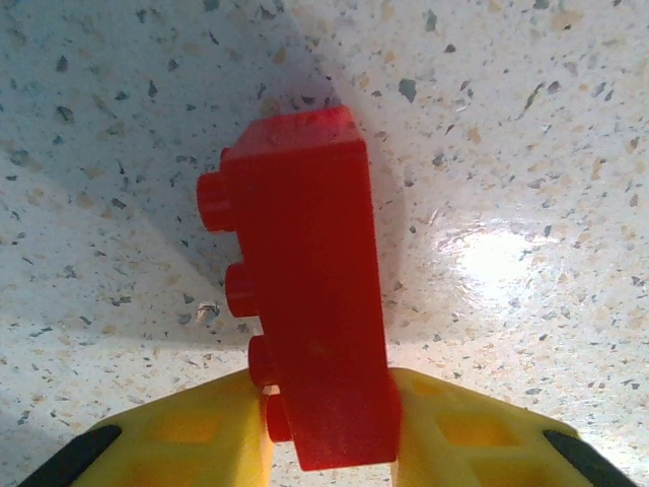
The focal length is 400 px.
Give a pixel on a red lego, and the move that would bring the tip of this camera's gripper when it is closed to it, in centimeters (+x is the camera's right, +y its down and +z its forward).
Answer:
(304, 294), offset (-0.4, -2.6, -2.9)

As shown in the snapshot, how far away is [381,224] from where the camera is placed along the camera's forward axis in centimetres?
8.8

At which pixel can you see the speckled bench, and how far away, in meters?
[527,152], 0.081 meters

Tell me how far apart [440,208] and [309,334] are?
0.041m

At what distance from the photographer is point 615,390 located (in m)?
0.113

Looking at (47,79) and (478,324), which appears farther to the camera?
(478,324)

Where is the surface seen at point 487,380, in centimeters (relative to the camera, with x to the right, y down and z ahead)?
(4.6, 3.9, 11.0)

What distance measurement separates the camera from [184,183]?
83 millimetres

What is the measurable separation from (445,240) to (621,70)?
0.152 ft

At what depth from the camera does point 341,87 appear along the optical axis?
7.5cm

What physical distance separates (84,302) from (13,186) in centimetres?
3.1

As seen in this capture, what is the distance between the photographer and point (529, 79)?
0.075 m

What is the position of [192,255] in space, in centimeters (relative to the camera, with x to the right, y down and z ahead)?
(-3.0, 0.3, 9.1)

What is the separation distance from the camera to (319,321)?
6.6 centimetres

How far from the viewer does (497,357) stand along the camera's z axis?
10.7 cm

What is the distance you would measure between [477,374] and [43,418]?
0.410 ft

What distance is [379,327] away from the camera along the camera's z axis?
6.7 cm

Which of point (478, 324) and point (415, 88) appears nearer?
point (415, 88)

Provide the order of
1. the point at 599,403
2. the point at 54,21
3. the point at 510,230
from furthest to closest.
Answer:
the point at 599,403, the point at 510,230, the point at 54,21
